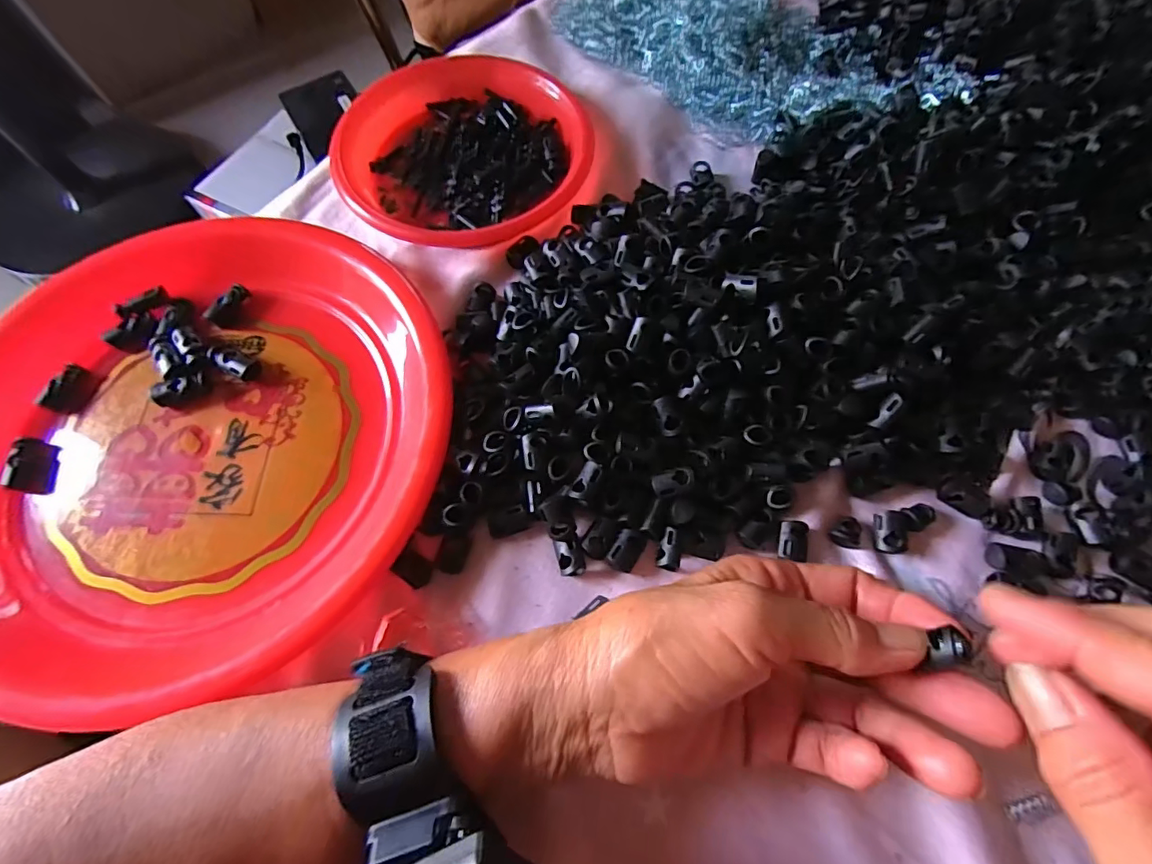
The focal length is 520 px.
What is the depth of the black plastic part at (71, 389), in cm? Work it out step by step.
Opposite edges: (84, 367), (53, 412)
Physical size ≈ 3.0 cm
Size in the image = √((84 − 53)² + (412 − 367)²) = 55 px
Depth = focal length × physical size / size in the image = 520 × 3.0 / 55 = 28.4 cm
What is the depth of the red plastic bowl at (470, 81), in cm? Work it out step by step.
Opposite edges: (328, 152), (597, 152)
Physical size ≈ 18.2 cm
Size in the image = 597 − 328 = 269 px
Depth = focal length × physical size / size in the image = 520 × 18.2 / 269 = 35.2 cm
